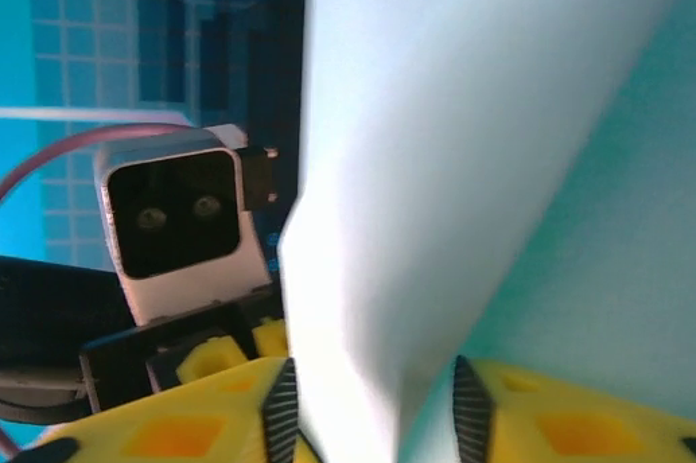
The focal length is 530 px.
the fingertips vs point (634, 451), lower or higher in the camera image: Higher.
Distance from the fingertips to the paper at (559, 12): 6.8 cm.
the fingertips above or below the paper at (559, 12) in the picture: Below.
